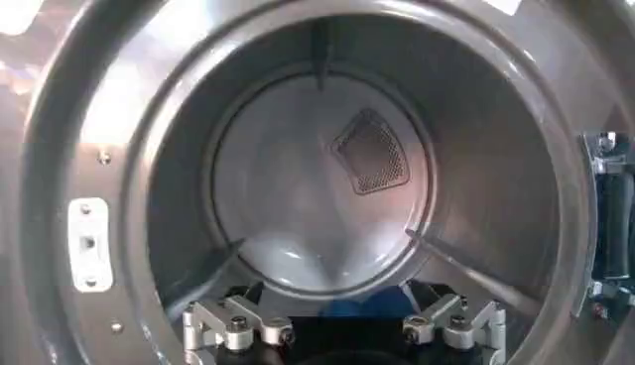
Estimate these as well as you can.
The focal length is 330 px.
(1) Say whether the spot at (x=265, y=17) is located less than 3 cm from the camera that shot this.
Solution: no
